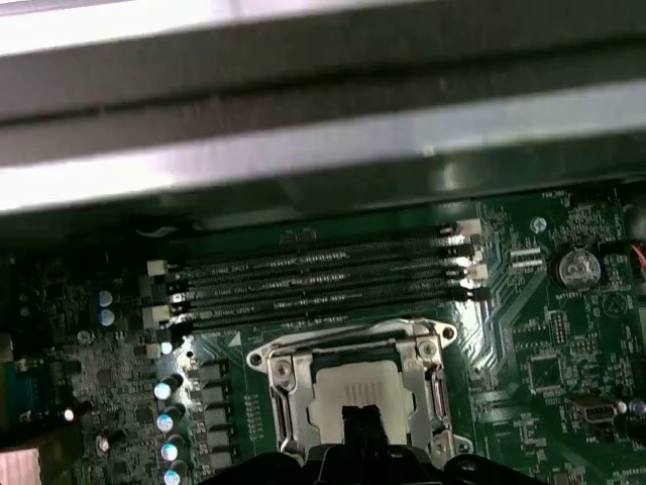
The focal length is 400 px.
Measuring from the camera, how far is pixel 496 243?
0.196 meters

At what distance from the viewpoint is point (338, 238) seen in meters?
0.194

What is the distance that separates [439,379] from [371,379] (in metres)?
0.032

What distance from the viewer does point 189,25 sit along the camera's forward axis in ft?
0.155

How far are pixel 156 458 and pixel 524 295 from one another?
19.6 cm

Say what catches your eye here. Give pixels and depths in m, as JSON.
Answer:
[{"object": "coin battery", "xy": [577, 265], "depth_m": 0.190}, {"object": "cpu cover", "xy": [285, 388], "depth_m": 0.190}]

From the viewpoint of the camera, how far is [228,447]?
0.189 metres

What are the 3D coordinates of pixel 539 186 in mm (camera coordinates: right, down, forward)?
(105, -29, 191)

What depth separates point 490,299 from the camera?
0.195m

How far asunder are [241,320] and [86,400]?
8.6cm

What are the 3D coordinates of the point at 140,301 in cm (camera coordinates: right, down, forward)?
(-8.8, 2.6, 19.3)

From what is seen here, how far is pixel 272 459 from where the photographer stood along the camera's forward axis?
106 millimetres

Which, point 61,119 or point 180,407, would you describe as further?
point 180,407

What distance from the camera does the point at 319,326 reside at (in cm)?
19.2

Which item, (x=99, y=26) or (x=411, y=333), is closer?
(x=99, y=26)

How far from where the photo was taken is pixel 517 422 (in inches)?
7.63

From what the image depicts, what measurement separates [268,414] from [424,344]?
8.2 centimetres
